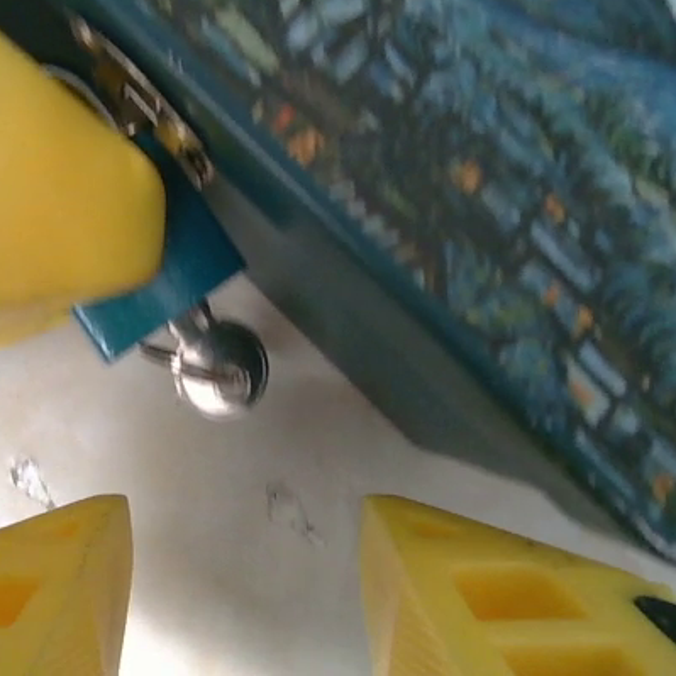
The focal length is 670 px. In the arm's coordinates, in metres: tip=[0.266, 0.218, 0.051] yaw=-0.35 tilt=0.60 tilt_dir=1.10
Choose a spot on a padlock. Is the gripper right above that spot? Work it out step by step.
Padlock: at (160, 288)
Spot straight below the gripper: (228, 478)
Offset right in the picture ≈ -0.012 m
Offset up in the picture ≈ 0.033 m
Picture right, in the arm's axes = (cos(yaw), sin(yaw)) = (cos(-0.35), sin(-0.35)) = (0.939, -0.343)
Picture up, in the arm's axes = (-sin(yaw), cos(yaw)) = (0.343, 0.939)
Move = offset right × picture right + offset up × picture up = -0.012 × (0.939, -0.343) + 0.033 × (0.343, 0.939) = (0.000, 0.035) m
Target = tip + move = (0.266, 0.218) + (0.000, 0.035) = (0.266, 0.253) m
Length of the move = √(0.000² + 0.035²) = 0.035 m
Lined up (within 0.02 m)? 0.035 ≥ 0.02, so no
